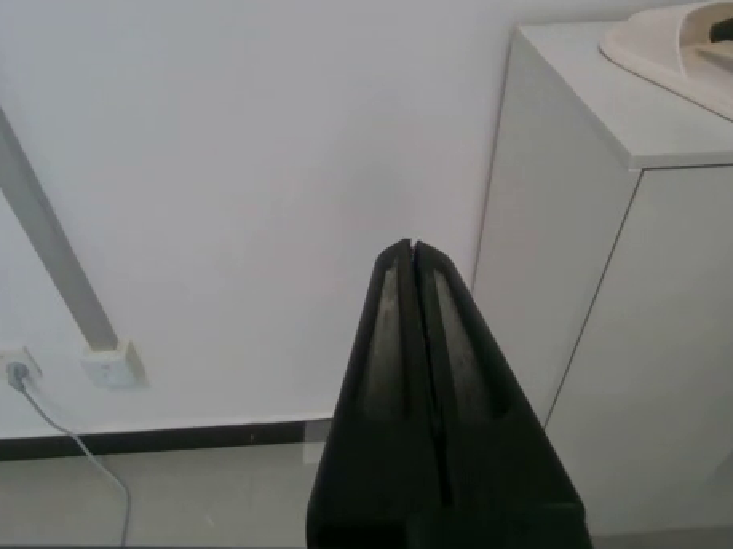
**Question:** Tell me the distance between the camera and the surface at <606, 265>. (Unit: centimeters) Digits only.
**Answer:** 35.0

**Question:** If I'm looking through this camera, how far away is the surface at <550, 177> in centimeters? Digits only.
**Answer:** 42.6

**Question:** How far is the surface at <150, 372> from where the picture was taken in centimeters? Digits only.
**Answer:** 76.7

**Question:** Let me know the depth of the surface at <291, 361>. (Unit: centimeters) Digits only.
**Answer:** 77.8

